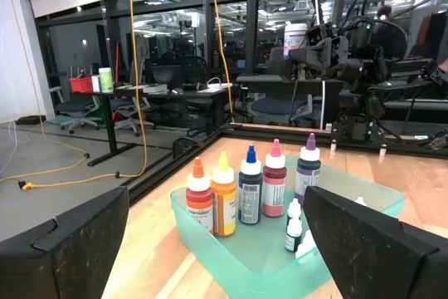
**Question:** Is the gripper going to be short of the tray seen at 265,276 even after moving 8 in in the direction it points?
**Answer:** No.

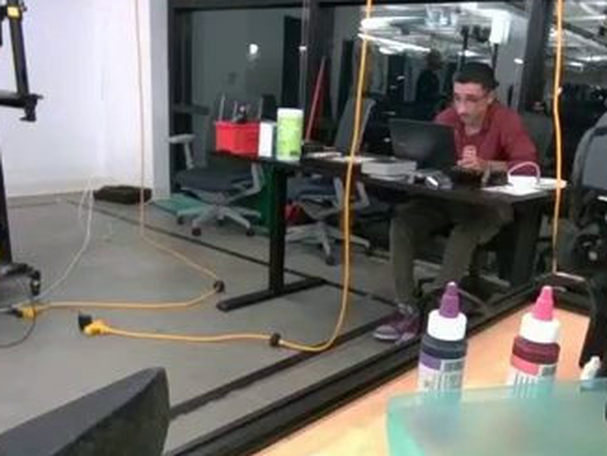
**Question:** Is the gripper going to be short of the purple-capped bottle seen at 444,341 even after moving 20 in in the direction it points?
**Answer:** No.

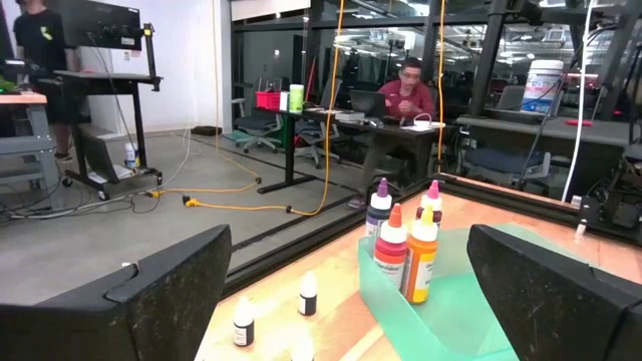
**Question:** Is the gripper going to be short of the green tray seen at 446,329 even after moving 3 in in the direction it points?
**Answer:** Yes.

